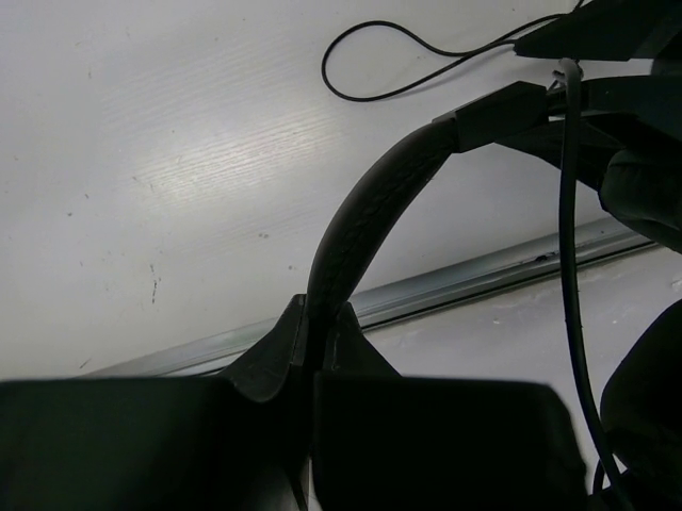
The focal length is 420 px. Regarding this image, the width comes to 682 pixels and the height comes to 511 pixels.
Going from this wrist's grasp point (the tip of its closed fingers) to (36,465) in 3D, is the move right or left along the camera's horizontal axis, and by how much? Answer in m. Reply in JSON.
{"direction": "left", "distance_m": 0.016}

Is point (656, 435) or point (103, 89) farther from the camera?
point (103, 89)

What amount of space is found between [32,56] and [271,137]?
22.3 cm

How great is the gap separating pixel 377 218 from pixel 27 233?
438mm

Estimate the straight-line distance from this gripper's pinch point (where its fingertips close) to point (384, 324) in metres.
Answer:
0.29

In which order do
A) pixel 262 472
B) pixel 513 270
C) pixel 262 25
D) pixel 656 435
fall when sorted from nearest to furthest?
pixel 262 472 → pixel 656 435 → pixel 262 25 → pixel 513 270

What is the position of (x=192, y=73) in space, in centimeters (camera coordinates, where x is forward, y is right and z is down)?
(37.3, -13.4, -16.7)

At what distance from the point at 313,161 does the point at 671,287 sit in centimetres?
37.4

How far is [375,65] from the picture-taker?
14.61 inches

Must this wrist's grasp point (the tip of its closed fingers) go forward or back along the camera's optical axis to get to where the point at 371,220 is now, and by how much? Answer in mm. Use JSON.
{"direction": "back", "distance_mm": 41}

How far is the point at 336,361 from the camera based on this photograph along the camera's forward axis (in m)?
0.09

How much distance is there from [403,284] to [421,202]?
83 millimetres

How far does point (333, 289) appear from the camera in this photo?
11.5cm

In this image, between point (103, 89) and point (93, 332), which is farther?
point (93, 332)

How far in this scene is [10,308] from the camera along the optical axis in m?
0.43

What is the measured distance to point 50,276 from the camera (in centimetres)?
41.9

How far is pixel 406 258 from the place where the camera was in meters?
0.41

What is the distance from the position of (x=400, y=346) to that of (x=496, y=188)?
182mm

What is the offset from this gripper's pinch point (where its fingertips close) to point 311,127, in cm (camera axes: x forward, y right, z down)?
(23.5, -2.1, -13.8)

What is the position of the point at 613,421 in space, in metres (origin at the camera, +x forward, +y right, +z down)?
(0.154, 0.101, 0.060)

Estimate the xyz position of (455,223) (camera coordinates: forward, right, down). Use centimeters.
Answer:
(40.4, 11.1, -3.5)

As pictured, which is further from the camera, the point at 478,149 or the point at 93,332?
the point at 93,332

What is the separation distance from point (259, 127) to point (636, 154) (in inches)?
12.70

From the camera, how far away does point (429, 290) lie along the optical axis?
42.1 centimetres

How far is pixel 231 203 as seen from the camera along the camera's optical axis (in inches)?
15.79

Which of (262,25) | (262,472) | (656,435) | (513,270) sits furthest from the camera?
(513,270)

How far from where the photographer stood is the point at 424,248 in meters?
0.41
